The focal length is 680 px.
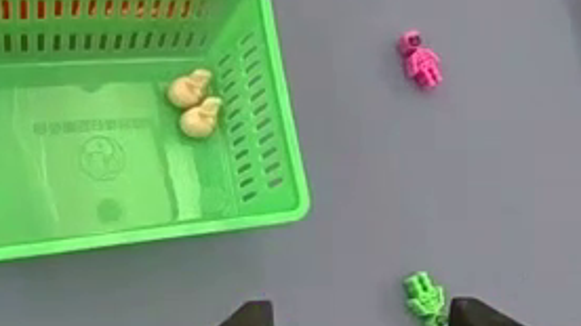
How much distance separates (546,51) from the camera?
0.46 metres

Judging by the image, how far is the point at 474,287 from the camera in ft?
1.25

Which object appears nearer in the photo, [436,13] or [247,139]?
[247,139]

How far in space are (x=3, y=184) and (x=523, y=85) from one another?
311 mm

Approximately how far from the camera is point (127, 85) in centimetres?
34.1

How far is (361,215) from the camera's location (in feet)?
1.21

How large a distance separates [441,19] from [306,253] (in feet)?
0.58

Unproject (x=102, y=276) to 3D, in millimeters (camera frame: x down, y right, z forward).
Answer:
(52, -86, 310)

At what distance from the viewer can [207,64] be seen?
0.36 meters

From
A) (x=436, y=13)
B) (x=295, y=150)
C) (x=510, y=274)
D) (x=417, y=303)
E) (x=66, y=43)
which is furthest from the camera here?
(x=436, y=13)

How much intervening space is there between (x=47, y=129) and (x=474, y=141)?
24.0 centimetres

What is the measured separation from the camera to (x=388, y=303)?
0.36 metres

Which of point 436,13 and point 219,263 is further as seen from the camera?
point 436,13

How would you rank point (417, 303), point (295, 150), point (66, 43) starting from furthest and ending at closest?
point (417, 303) → point (66, 43) → point (295, 150)

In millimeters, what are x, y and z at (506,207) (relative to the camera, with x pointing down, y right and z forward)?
(27, 128, 405)

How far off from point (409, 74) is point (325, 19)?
0.189ft

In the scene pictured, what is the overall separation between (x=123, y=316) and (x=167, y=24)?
0.14 metres

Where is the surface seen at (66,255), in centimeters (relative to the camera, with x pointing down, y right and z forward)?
(4.2, -10.1, 30.8)

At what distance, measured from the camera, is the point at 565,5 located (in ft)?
1.56

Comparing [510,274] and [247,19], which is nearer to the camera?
[247,19]

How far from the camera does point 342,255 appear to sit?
14.03 inches

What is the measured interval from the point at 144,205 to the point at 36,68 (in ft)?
0.27

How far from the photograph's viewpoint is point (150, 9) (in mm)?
315
